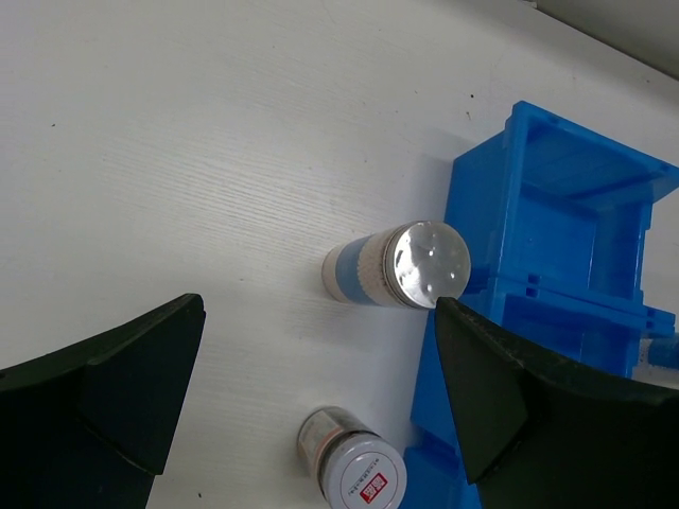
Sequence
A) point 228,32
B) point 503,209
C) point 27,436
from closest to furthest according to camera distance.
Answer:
1. point 27,436
2. point 503,209
3. point 228,32

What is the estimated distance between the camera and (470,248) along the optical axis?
37.4cm

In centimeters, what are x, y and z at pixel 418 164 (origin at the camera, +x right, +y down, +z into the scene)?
(9.1, -9.8, 43.7)

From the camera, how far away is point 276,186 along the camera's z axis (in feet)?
1.279

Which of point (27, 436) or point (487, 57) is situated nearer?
point (27, 436)

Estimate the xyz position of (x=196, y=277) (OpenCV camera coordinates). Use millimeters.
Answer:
(-117, 16, 362)

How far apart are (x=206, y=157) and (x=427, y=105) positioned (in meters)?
0.239

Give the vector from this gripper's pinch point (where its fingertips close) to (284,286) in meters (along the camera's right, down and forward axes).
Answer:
(-0.038, 0.009, 0.235)

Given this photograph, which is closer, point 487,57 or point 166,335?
point 166,335

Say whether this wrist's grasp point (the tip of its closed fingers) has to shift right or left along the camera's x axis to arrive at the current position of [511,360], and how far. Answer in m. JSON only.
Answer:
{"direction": "right", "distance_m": 0.043}

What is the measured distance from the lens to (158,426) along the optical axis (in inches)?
4.50

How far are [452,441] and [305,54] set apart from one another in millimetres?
380

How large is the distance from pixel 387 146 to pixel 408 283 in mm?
213

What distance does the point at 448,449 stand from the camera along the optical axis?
36.4 centimetres

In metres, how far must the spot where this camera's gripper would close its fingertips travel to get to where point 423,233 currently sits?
0.137

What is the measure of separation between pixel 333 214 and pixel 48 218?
24.1 cm

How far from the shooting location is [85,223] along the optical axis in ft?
1.112

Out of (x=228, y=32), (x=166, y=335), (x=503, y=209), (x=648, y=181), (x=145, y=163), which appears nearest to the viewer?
(x=166, y=335)

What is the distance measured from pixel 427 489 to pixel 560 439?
0.334 metres

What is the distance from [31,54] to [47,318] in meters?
0.215

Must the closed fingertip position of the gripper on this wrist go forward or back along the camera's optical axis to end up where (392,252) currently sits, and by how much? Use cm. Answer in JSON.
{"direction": "forward", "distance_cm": 11.2}

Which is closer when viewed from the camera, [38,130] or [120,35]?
[38,130]

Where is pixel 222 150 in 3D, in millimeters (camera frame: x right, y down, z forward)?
(-99, -98, 377)

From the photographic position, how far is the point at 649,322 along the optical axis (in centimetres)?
37.0

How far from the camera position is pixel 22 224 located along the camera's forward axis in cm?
32.5

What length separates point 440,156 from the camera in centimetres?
44.7

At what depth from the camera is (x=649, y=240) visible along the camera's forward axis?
1.746 ft
